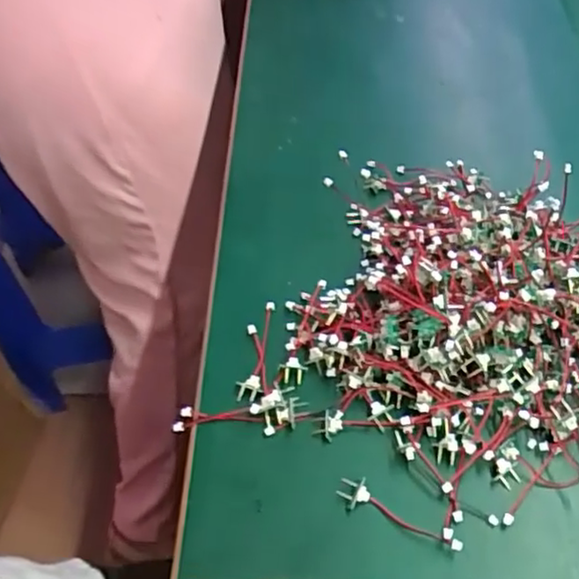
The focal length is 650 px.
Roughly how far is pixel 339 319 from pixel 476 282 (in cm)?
8.2

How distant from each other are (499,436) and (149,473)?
643 millimetres

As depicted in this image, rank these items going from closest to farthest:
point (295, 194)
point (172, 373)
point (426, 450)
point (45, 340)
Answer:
point (426, 450)
point (295, 194)
point (172, 373)
point (45, 340)

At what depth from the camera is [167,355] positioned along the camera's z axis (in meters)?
0.772

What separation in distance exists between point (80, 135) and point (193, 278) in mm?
178

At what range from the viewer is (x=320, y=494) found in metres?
0.328

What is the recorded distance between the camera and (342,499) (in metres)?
0.324

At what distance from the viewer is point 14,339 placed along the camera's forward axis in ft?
3.570

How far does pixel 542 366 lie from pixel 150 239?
50.0 centimetres

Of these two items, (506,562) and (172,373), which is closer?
(506,562)

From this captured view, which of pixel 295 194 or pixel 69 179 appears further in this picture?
pixel 69 179

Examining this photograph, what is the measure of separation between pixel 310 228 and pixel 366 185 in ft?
0.161

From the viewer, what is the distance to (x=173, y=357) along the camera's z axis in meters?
0.763

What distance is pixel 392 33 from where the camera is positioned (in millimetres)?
579

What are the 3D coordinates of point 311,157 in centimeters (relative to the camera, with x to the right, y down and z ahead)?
(1.8, -9.6, 48.2)

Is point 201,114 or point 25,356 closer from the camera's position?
point 201,114

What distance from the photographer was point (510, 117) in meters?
0.561

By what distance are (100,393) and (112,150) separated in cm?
60.0

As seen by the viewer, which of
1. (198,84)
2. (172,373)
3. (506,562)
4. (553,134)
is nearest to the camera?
(506,562)

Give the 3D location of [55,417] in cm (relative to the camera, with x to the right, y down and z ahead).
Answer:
(-39.9, 22.7, 122.7)

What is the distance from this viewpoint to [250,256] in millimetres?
470

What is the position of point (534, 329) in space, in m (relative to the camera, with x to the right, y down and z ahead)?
(0.136, 0.022, 0.342)

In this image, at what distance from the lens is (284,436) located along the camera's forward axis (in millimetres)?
350
